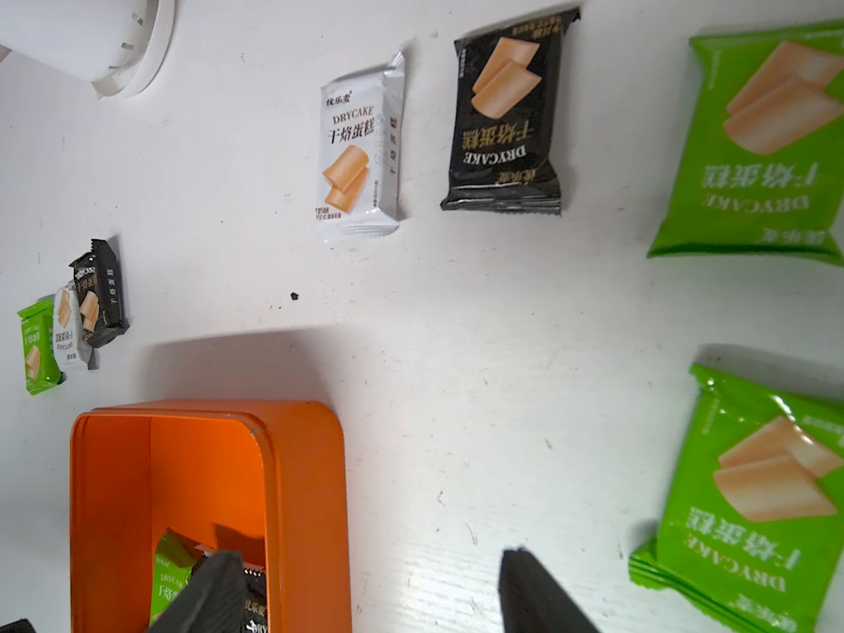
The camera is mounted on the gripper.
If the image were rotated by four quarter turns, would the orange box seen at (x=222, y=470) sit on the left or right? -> left
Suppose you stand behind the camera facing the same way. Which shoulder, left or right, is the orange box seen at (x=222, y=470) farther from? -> right
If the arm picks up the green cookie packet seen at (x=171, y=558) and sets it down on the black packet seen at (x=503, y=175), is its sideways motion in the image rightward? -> yes
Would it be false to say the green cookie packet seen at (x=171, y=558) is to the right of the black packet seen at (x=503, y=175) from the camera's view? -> yes
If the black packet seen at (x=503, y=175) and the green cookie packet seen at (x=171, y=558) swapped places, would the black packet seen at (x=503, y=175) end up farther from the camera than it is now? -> yes
